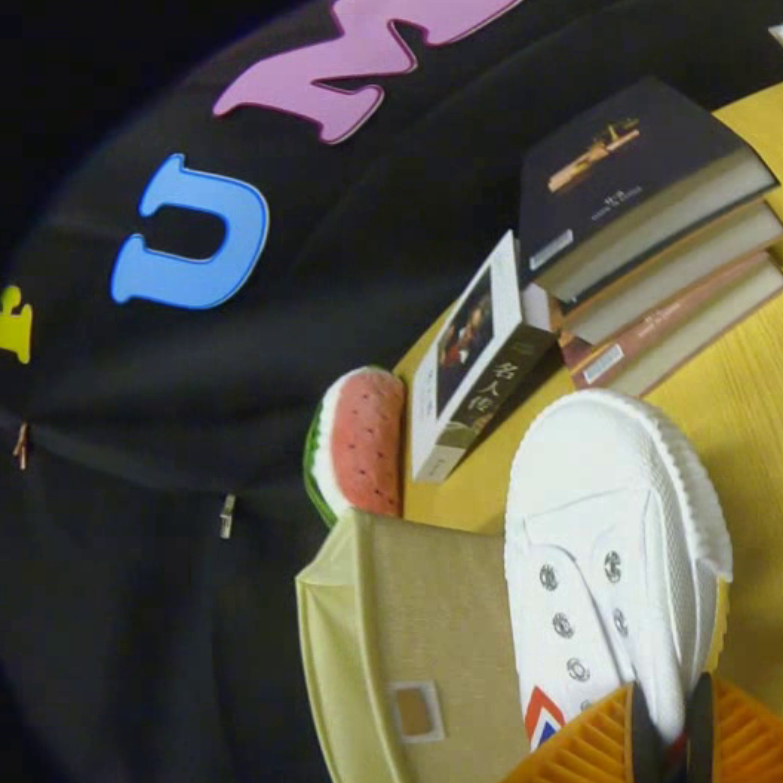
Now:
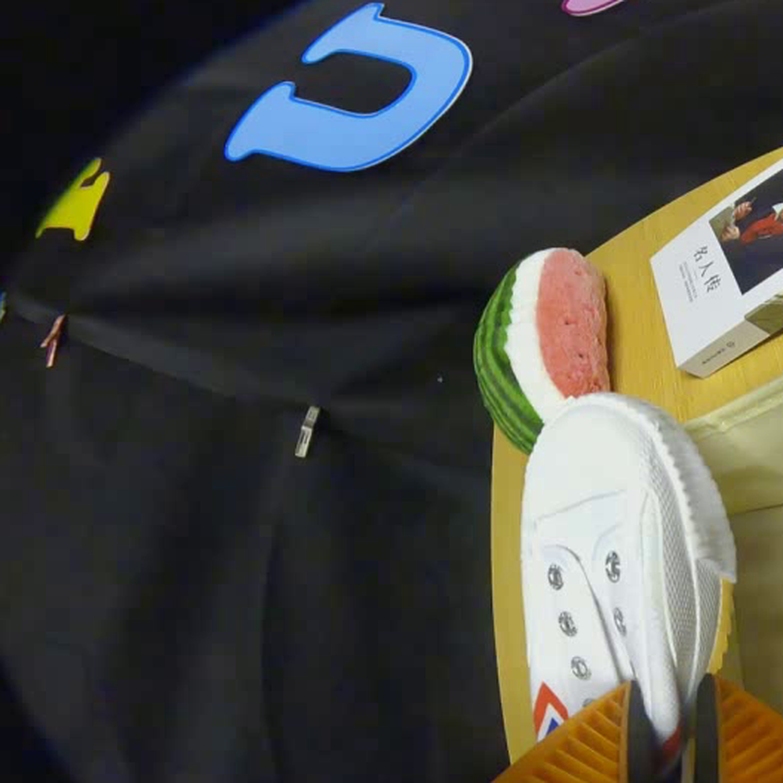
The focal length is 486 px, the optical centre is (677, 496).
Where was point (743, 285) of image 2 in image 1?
[438, 411]
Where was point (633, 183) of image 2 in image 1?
[427, 285]
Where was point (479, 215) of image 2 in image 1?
[315, 332]
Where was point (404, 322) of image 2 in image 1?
[284, 421]
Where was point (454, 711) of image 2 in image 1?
hidden
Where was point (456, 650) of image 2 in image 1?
hidden
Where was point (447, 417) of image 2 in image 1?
hidden
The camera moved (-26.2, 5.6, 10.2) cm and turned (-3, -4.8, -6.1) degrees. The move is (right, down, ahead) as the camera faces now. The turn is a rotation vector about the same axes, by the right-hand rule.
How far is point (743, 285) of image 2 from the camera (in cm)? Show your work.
Same point in image 1: (438, 411)
Lens distortion: too large to triangulate
Estimated depth ≈ 38.2 cm
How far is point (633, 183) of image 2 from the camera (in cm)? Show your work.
Same point in image 1: (427, 285)
Lens distortion: too large to triangulate
Estimated depth ≈ 60.5 cm
